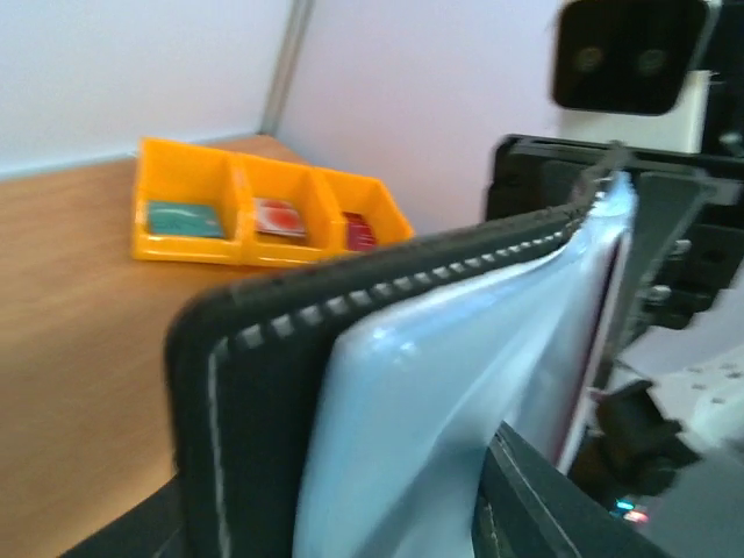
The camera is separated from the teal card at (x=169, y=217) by 57.9 centimetres.
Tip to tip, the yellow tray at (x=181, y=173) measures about 36.4 centimetres.
